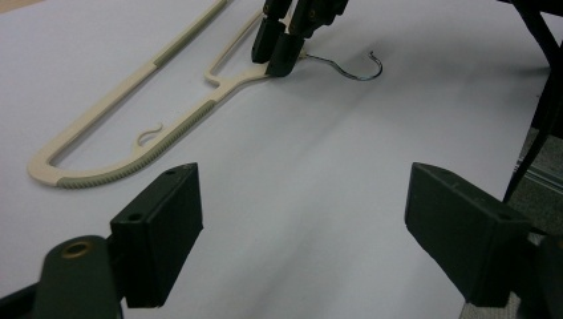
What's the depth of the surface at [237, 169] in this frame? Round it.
approx. 8 inches
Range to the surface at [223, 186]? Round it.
approx. 8 inches
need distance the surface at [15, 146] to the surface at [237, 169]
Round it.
approx. 6 inches
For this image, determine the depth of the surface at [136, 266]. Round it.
approx. 3 inches
